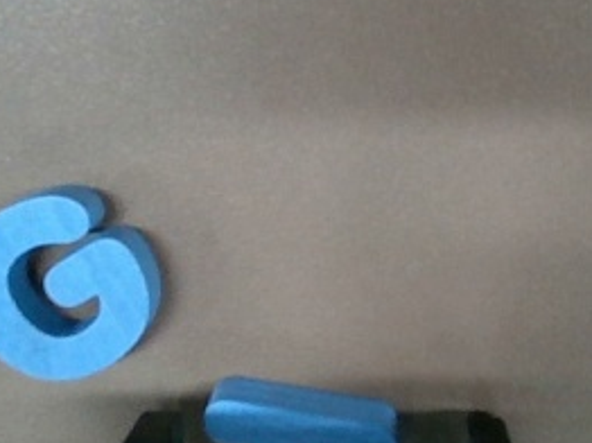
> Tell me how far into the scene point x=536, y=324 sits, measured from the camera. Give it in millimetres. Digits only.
160
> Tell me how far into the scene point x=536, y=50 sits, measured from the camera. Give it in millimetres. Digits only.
146
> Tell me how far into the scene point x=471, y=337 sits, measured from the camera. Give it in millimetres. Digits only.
162
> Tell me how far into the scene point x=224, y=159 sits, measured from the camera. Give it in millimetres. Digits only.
158
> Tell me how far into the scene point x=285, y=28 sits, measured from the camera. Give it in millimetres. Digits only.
151
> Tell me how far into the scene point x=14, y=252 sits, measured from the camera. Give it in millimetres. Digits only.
156
